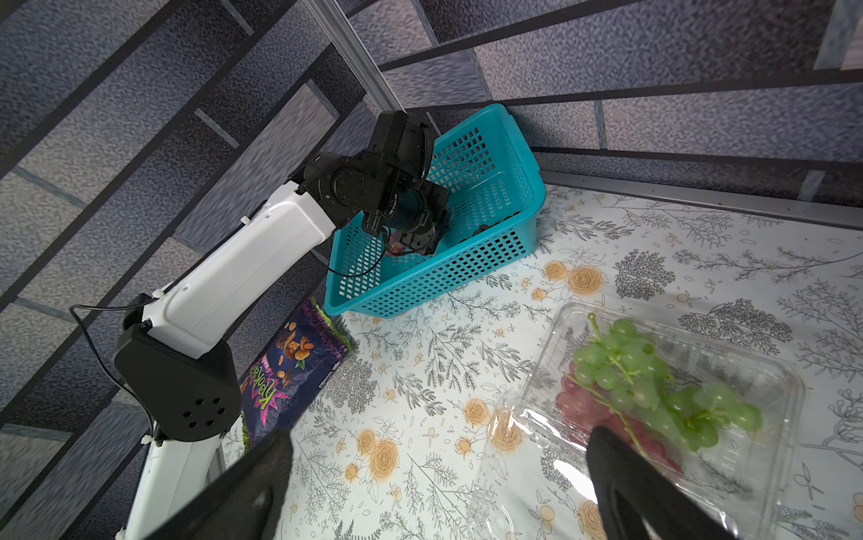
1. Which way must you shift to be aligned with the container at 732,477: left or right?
right
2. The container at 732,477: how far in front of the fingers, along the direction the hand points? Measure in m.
0.086 m
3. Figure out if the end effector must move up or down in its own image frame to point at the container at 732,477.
down
